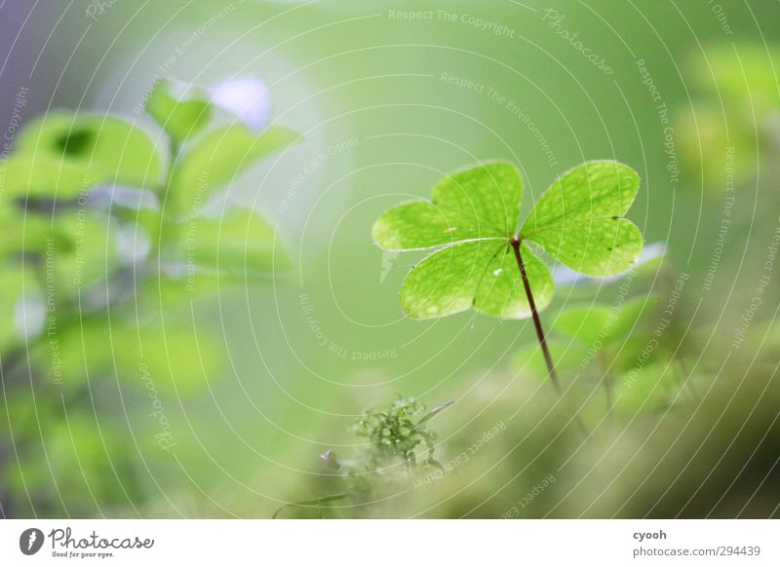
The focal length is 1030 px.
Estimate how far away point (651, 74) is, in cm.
17.1
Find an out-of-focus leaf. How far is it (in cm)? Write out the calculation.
Position in the image: (93, 148)
Opposite edges: (21, 133), (160, 163)
Size in the image = √((160 − 21)² + (163 − 133)²) = 142 px
Physical size ≈ 2.3 cm
Depth = focal length × physical size ÷ size in the image = 1030 × 2.3 ÷ 142 = 16.7 cm
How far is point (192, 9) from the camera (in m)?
0.171
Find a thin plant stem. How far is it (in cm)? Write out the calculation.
Position in the image: (540, 330)
Opposite edges: (511, 241), (585, 435)
Size in the image = √((585 − 511)² + (435 − 241)²) = 208 px
Physical size ≈ 3.3 cm
Depth = focal length × physical size ÷ size in the image = 1030 × 3.3 ÷ 208 = 16.3 cm
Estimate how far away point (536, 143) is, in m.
0.170
